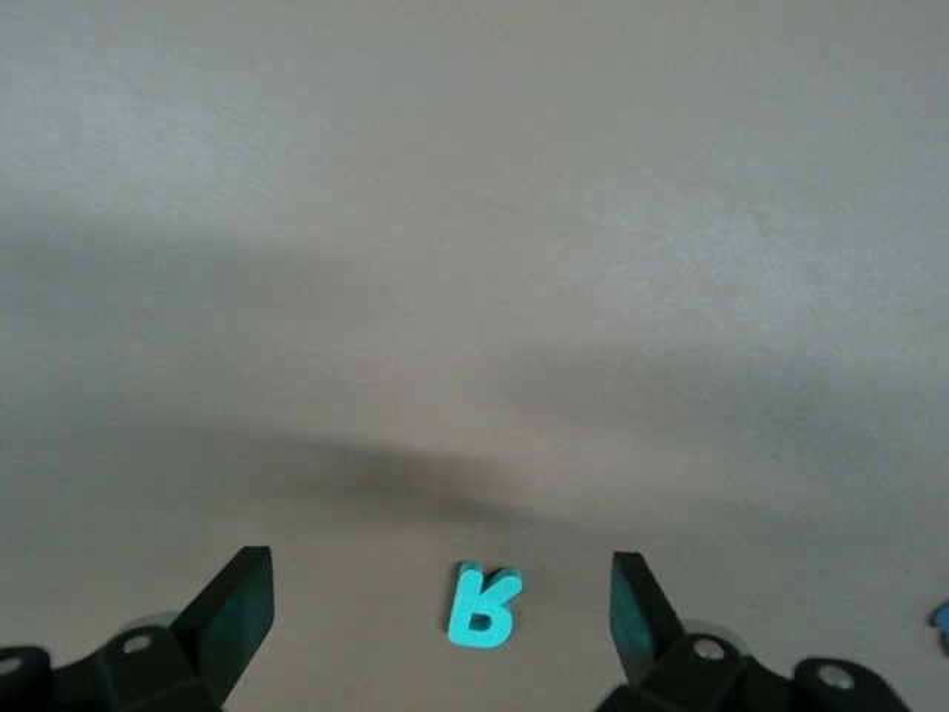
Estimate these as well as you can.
[INFO] teal letter (x, y): x=484, y=605
